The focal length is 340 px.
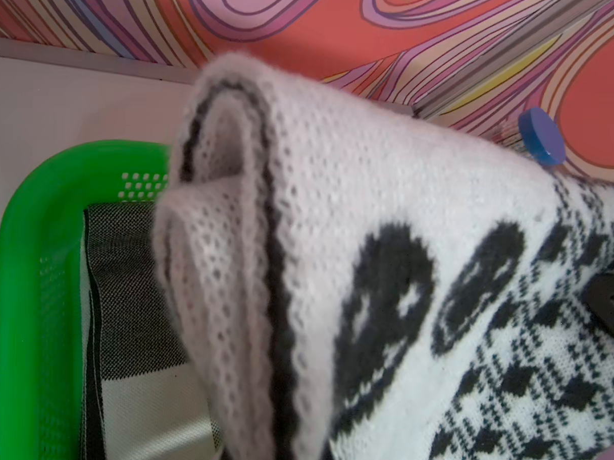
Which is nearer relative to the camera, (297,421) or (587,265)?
(297,421)

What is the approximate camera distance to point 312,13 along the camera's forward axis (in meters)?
0.400

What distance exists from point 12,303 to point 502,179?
243mm

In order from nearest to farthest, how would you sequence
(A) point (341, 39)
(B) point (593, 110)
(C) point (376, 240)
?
1. (C) point (376, 240)
2. (A) point (341, 39)
3. (B) point (593, 110)

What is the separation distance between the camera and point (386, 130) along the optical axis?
93 mm

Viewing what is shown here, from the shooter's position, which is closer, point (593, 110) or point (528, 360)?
point (528, 360)

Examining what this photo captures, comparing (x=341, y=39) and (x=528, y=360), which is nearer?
(x=528, y=360)

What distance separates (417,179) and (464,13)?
20.05 inches

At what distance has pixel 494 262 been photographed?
0.158 meters

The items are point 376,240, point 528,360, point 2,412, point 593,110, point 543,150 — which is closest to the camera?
point 376,240

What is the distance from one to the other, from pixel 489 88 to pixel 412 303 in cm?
63.9

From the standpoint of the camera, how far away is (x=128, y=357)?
262mm

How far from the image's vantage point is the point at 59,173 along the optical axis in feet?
0.649

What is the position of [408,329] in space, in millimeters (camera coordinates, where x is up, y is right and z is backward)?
(-32, 34, -122)

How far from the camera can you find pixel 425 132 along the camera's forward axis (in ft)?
0.378

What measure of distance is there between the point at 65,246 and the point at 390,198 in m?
0.241

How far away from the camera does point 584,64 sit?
0.522 meters

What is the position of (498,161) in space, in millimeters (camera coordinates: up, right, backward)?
(27, 79, -148)

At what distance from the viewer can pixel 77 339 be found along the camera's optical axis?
0.241m

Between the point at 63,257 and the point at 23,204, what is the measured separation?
0.060 metres

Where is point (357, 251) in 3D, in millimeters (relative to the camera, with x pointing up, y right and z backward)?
(-4, 11, -78)

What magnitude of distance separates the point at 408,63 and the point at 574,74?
0.237 m

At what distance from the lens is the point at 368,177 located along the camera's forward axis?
81mm
